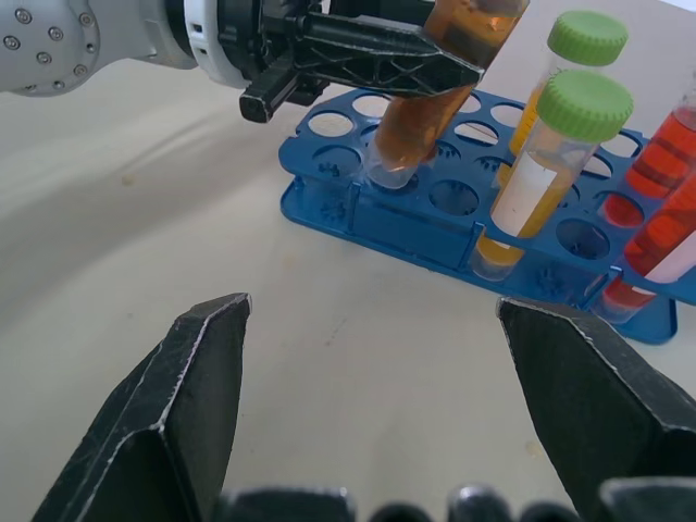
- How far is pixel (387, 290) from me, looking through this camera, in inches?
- about 10.1 inches
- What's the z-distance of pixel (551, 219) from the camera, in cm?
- about 23.8 centimetres
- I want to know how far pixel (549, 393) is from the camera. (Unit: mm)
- about 81 millimetres
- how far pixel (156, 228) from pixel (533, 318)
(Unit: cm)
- about 24.0 centimetres
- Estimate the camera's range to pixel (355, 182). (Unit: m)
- about 0.244 metres
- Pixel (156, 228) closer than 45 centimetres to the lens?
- yes
